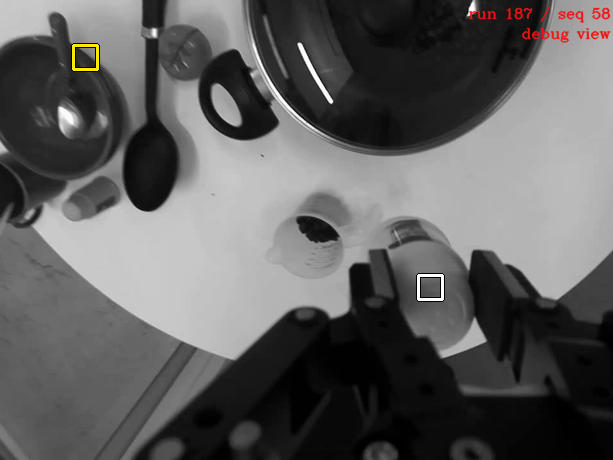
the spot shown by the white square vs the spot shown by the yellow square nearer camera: spot shown by the white square
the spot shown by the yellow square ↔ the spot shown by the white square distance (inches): 22
